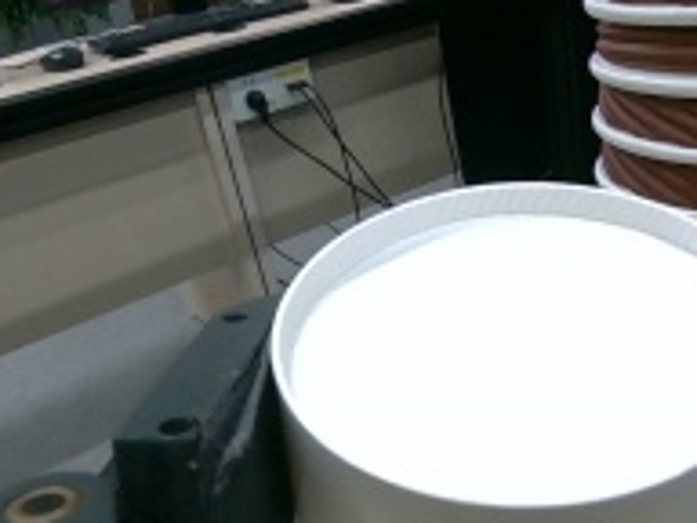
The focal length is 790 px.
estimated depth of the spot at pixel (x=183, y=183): 1518 mm
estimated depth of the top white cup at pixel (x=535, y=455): 73 mm
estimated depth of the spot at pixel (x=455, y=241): 113 mm
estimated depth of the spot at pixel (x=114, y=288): 1515 mm
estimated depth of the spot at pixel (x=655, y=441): 72 mm
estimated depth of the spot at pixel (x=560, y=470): 71 mm
